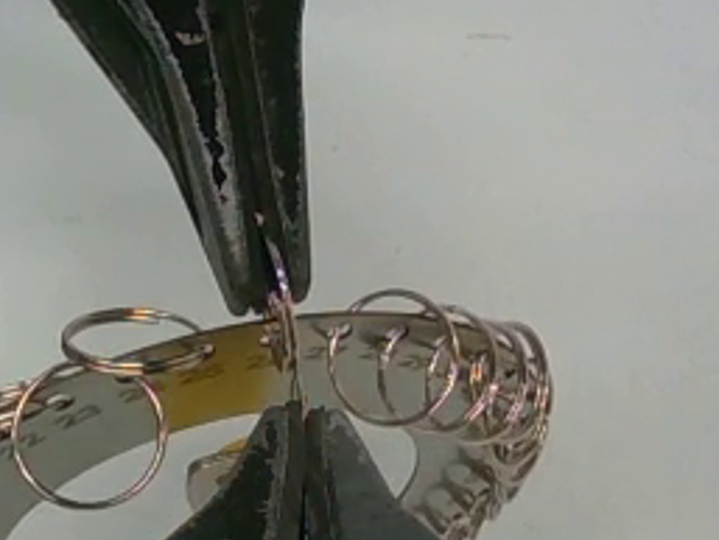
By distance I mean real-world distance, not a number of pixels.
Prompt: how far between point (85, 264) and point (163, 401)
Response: 0.268 m

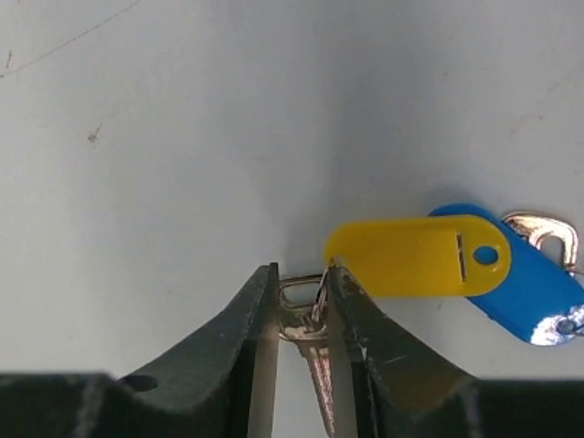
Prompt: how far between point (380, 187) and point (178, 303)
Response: 0.077 m

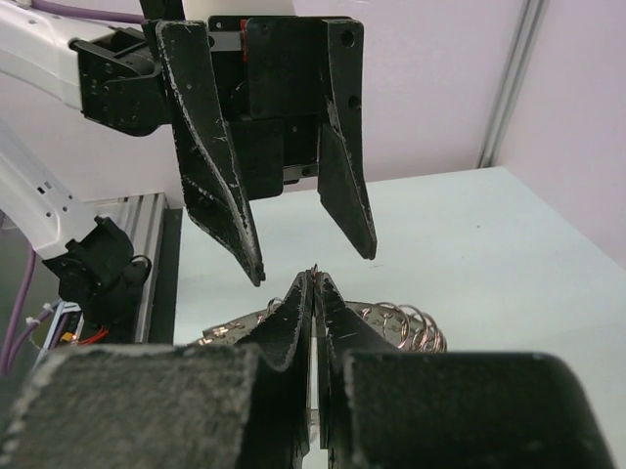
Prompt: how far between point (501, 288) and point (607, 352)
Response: 0.151 m

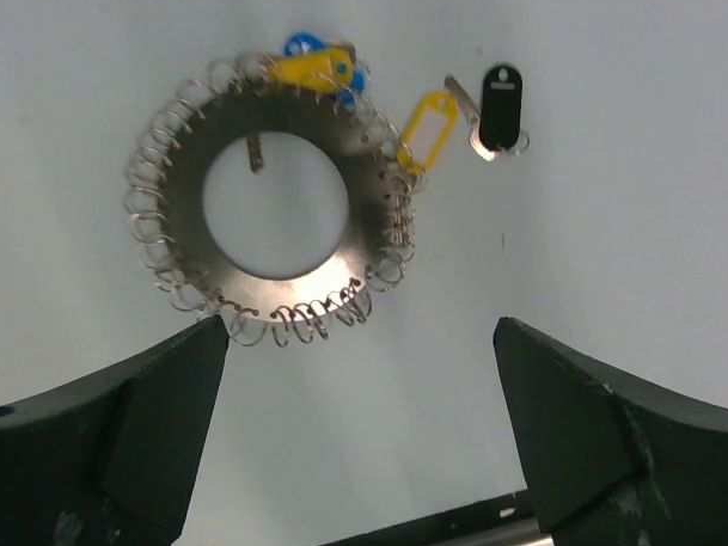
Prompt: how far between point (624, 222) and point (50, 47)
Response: 0.354 m

